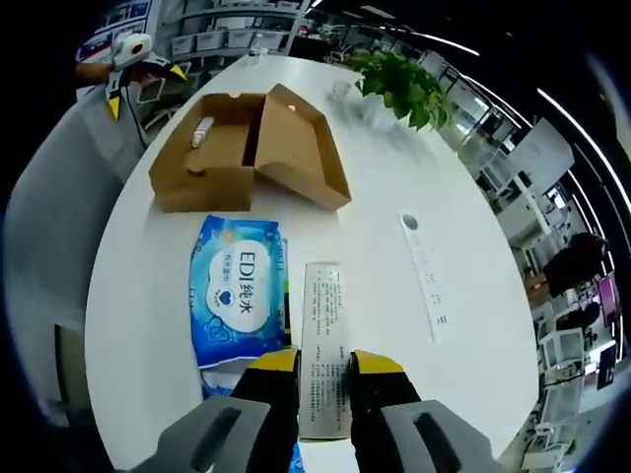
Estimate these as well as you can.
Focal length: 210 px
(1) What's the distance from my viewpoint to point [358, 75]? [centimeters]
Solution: About 117.3 cm
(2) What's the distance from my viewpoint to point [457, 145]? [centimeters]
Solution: About 337.8 cm
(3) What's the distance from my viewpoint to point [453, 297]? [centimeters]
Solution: About 36.2 cm
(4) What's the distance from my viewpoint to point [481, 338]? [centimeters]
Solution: About 33.9 cm
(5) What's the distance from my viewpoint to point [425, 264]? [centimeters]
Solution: About 37.6 cm
